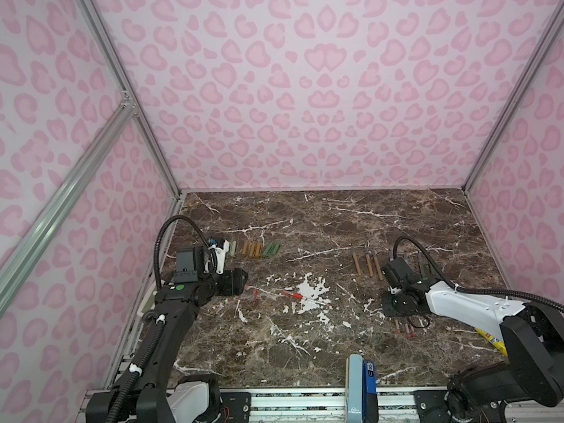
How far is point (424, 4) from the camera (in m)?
0.793
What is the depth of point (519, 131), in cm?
98.4
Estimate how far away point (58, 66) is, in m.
0.699
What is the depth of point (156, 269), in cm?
63.1
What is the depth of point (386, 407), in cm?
76.4
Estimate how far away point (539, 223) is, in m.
0.910
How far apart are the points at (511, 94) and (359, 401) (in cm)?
99.5
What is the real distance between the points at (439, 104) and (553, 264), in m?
0.580
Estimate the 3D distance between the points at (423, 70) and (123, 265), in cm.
109.2
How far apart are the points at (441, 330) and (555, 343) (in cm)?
44.6
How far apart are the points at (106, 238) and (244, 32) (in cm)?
69.3
